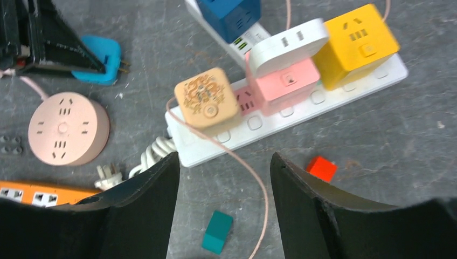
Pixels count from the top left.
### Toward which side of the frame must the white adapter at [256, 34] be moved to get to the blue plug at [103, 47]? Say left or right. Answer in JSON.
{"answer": "left"}

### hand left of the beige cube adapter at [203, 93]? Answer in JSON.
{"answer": false}

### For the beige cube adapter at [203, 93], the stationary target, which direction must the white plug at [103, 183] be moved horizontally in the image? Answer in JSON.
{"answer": "right"}

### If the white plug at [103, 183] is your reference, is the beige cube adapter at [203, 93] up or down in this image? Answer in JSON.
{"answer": "up"}

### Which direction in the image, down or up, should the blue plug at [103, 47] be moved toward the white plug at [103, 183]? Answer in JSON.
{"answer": "down"}

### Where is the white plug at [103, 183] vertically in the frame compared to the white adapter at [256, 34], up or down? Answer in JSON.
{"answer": "down"}

